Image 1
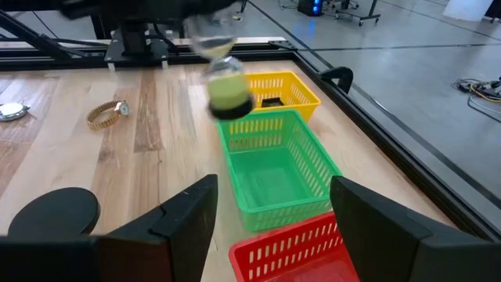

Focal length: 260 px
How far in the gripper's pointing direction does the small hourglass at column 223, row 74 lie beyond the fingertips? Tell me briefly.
0.129 metres from the fingertips.
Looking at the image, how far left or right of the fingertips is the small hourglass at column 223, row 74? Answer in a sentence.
It's 0.034 metres to the left.
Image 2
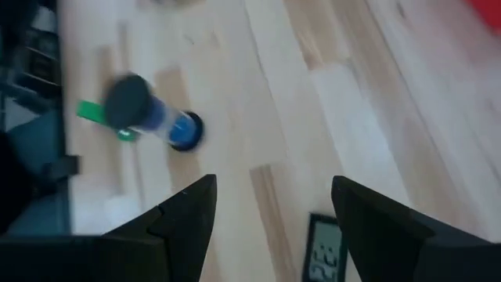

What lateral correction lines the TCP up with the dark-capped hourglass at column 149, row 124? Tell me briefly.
About 0.094 metres to the left, I think.
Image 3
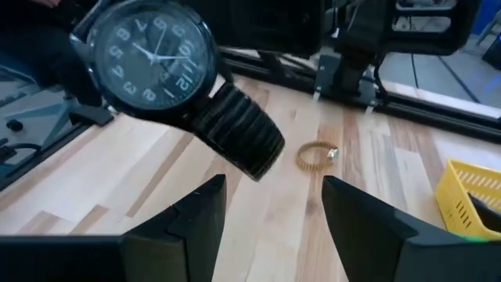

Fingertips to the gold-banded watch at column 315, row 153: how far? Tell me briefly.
About 0.295 metres from the gold-banded watch at column 315, row 153.
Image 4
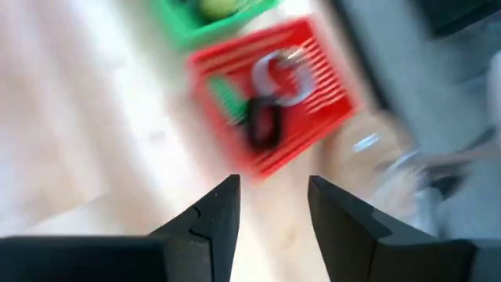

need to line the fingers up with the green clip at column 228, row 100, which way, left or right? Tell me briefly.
Looks like left.
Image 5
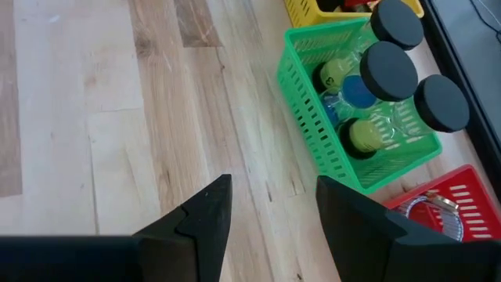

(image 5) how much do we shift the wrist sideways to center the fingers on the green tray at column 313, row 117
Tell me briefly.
Just about 0.045 metres to the right.
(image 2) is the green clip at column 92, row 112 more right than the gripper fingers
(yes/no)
no
